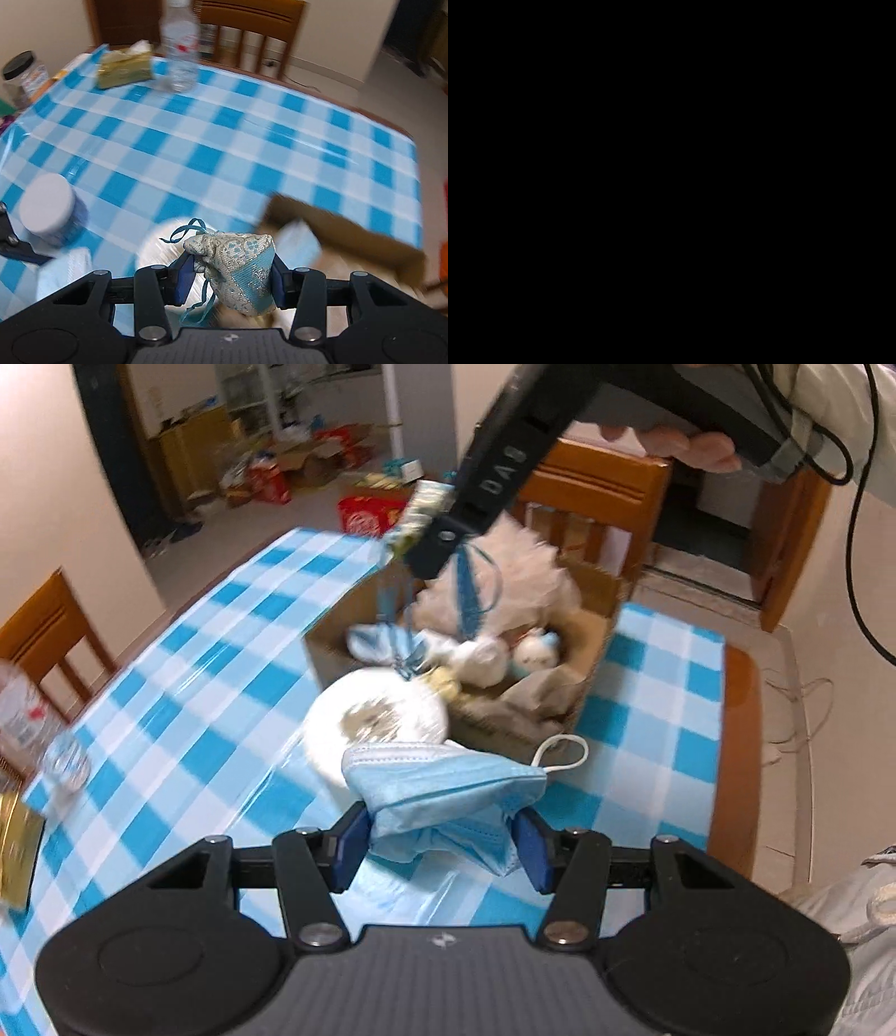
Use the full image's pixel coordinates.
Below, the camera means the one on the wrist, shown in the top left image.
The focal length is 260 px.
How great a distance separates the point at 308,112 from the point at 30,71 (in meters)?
0.65

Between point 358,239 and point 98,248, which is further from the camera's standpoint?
point 98,248

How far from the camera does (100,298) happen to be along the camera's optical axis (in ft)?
0.23

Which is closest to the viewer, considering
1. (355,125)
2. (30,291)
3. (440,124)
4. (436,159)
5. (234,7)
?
(30,291)

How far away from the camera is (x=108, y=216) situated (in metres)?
0.39

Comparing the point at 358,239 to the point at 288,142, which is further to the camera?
the point at 288,142

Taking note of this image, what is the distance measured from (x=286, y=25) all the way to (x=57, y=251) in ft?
2.81

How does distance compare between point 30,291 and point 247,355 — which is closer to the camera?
point 247,355

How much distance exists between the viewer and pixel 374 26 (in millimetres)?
1455

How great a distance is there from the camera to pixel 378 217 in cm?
40.8

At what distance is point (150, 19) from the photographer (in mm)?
1944

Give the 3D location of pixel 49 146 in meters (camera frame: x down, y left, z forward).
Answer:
(-0.080, 0.373, 0.469)

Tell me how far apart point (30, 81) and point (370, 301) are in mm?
689

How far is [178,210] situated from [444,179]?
6.556 ft

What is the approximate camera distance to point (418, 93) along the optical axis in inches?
80.95

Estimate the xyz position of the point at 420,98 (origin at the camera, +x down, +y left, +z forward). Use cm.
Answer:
(-87.5, -195.1, 200.6)

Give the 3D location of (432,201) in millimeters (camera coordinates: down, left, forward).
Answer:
(107, -1385, 1343)

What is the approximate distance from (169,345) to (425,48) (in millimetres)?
4092

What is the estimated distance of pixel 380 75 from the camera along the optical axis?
2115mm

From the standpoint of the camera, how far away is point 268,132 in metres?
0.50

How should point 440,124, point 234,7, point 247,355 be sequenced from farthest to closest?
point 440,124 → point 234,7 → point 247,355

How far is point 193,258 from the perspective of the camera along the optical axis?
132mm

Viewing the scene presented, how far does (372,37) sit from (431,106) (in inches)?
43.92
